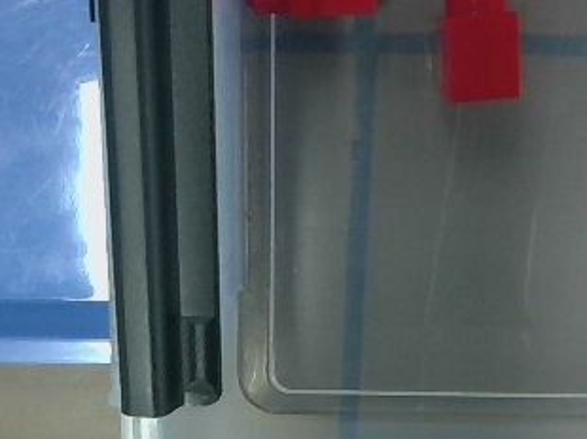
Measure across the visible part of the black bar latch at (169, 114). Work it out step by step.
Physical span ≈ 3.2 cm
Edge pixels: (105, 117), (213, 113)
Span in the image = √((213 − 105)² + (117 − 113)²) = 108 px
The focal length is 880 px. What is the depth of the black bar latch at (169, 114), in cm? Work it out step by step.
Depth = focal length × physical span ÷ span in the image = 880 × 3.2 ÷ 108 = 26.1 cm
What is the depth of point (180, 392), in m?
0.28
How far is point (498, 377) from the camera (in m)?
0.46
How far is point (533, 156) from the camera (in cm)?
42.6
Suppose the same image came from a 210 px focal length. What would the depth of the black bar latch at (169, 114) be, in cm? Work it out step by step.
Depth = focal length × physical span ÷ span in the image = 210 × 3.2 ÷ 108 = 6.2 cm
